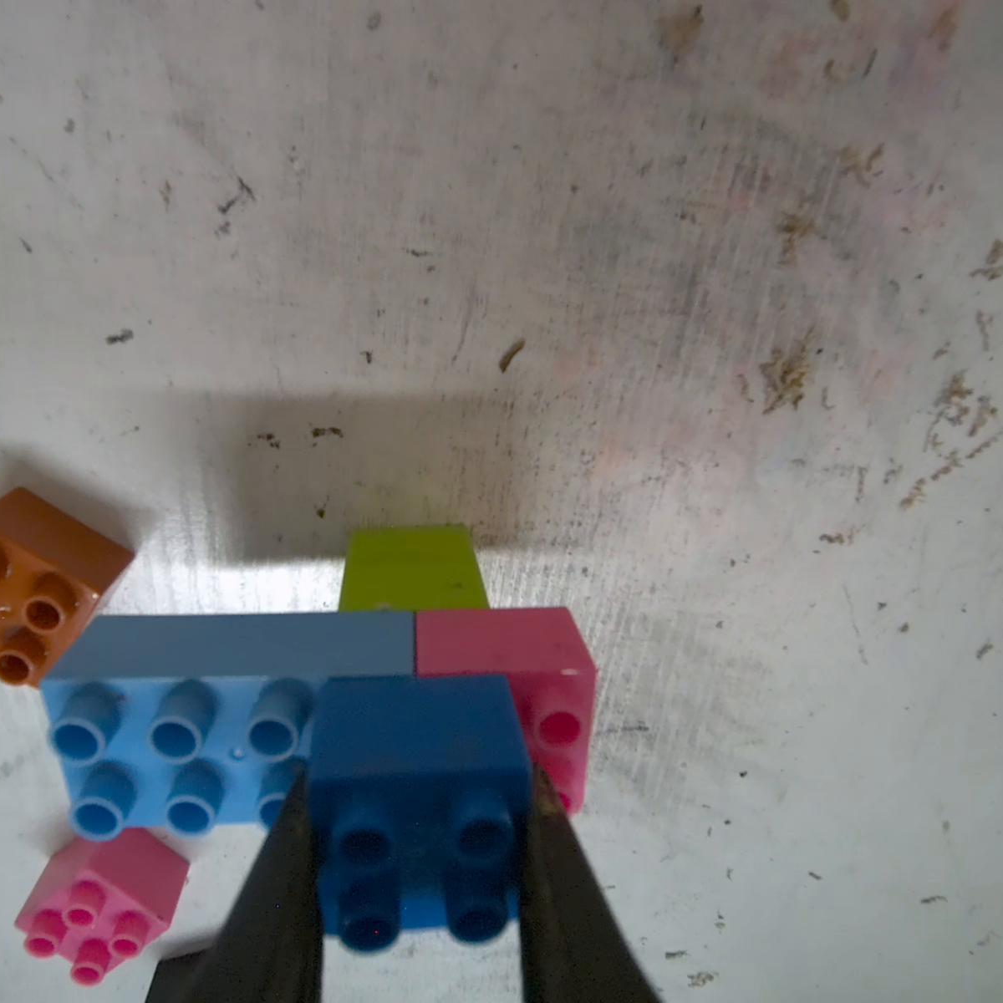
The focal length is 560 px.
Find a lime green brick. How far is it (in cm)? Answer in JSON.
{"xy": [409, 569], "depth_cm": 13.1}
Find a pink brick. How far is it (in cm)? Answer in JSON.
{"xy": [102, 903], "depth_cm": 15.7}
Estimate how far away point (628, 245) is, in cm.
13.3
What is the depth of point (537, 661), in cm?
9.7
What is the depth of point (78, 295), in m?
0.12
